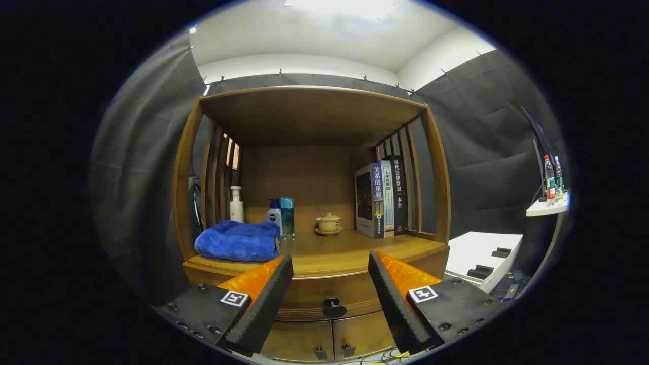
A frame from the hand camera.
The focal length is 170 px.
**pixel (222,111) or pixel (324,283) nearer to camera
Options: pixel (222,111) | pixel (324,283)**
pixel (324,283)

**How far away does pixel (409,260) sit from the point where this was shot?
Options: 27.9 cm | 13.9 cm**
27.9 cm

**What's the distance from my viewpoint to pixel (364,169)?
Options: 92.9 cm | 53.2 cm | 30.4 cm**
53.2 cm

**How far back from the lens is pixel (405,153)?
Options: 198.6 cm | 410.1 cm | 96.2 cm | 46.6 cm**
46.6 cm

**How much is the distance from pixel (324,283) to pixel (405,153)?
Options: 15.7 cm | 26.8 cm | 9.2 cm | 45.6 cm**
45.6 cm

